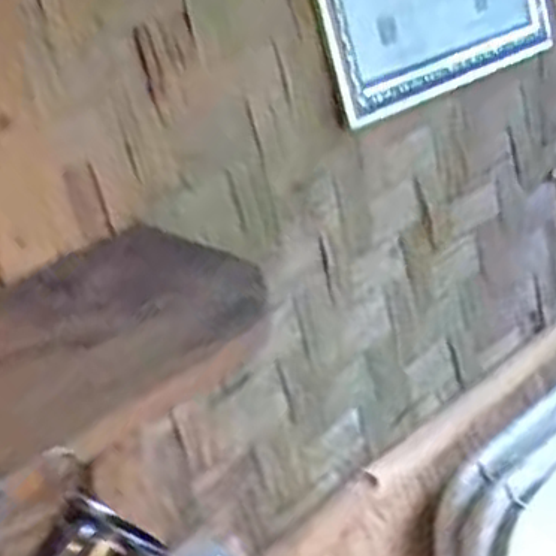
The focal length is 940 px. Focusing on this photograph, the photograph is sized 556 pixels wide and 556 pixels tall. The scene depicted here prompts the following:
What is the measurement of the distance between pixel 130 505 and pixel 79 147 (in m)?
0.283

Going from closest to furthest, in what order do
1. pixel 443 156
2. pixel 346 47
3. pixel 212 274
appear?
pixel 212 274 < pixel 346 47 < pixel 443 156

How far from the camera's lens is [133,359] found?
555mm

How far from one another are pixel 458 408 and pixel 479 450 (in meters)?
0.050

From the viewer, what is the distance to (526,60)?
3.498 ft

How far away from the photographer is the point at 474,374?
41.10 inches

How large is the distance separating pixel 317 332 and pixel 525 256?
356 mm

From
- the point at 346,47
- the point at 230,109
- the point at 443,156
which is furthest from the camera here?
the point at 443,156

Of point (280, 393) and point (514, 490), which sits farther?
point (514, 490)

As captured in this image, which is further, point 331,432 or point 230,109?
point 331,432

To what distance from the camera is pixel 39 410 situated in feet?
1.721

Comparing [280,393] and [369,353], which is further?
[369,353]

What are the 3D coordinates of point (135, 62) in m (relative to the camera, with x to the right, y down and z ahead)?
(-0.112, -0.170, 0.737)

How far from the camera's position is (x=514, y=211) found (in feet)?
3.608

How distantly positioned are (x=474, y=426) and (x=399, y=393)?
0.356ft

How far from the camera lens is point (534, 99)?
111.3cm

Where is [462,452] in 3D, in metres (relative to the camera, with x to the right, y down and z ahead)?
(0.200, 0.189, 1.021)

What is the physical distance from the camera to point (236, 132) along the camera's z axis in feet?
2.625

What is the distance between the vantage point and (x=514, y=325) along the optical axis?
109.8 cm

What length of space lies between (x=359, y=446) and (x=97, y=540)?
1.529 ft

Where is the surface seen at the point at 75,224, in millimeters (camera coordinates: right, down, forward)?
(-152, -40, 710)

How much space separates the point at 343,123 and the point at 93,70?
26.5cm

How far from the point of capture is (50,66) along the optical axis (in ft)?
2.269
